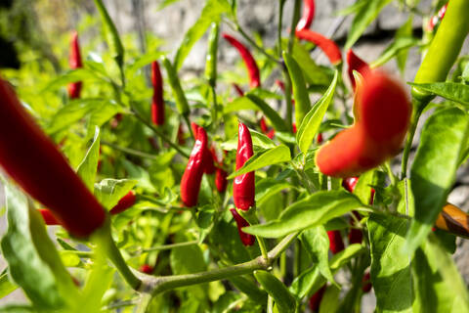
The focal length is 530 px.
Query: What is the longest dimension of the green chili pepper seen at (298, 88)? No need to be exact. Tell me briefly.
Result: 4 cm end to end.
Query: What's the end-to-end length of the unripe green chili seen at (212, 55)? No need to be exact. Answer in a sentence.
Result: It comes to about 4 cm.
Query: In terms of depth, which comes first from the camera: the pepper stem seen at (114, 253) or the unripe green chili seen at (212, 55)? Answer in a sentence.
Result: That's the pepper stem.
